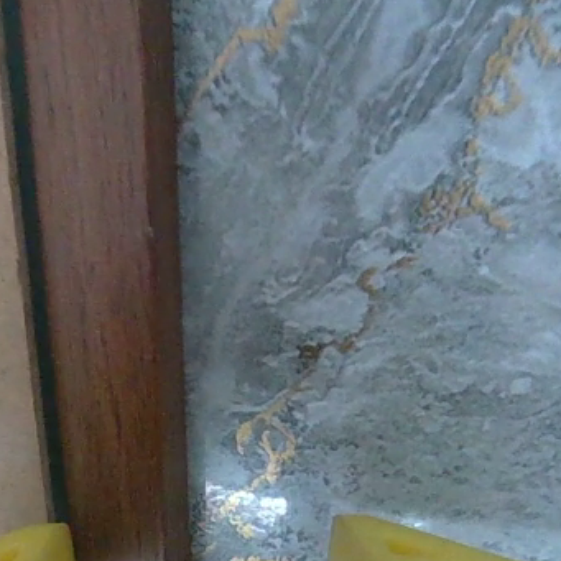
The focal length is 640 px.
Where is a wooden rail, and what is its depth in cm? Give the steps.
Position in the image: (102, 241)
Endpoints: (48, 308), (180, 301)
Span in pixels = √((180 - 48)² + (308 - 301)²) = 132 px
Actual span ≈ 1.9 cm
Depth = focal length · actual span / span in pixels = 640 · 1.9 / 132 = 9.2 cm
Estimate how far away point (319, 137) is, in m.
0.09
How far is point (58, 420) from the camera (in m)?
0.10
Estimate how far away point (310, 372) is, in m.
0.10
